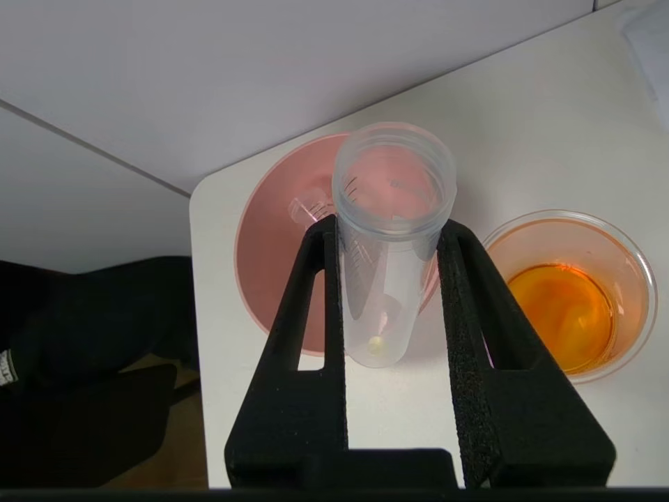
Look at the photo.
The camera is separated from the pink bowl at pixel (269, 279) by 33 centimeters.
The camera sees point (64, 380) at a depth of 74 centimeters.
The depth of point (244, 262) is 32 centimeters.
The distance between the lens and point (33, 325) is 75 centimeters.
